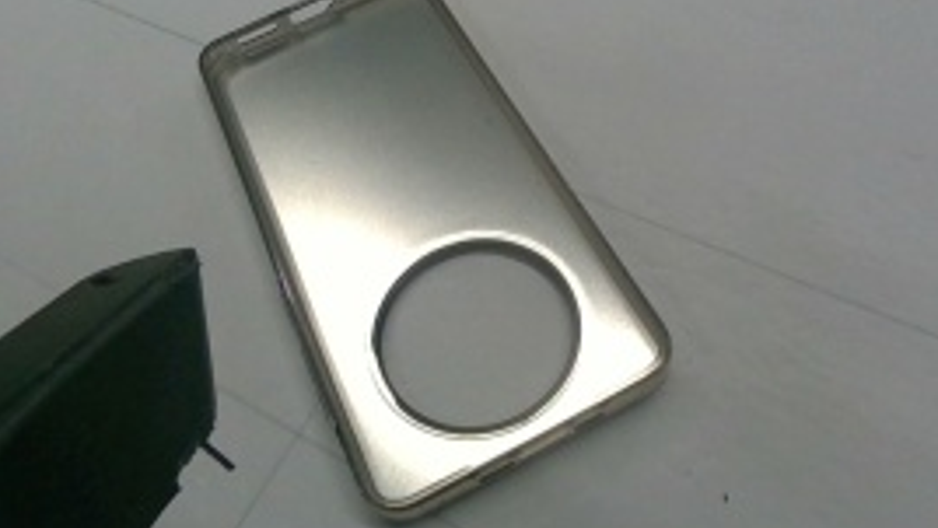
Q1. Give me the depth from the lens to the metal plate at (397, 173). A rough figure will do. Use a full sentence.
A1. The distance from the camera to the metal plate at (397, 173) is 23 centimeters.

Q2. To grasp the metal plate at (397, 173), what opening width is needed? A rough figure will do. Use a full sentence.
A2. Edge to edge, the metal plate at (397, 173) spans 8 centimeters.

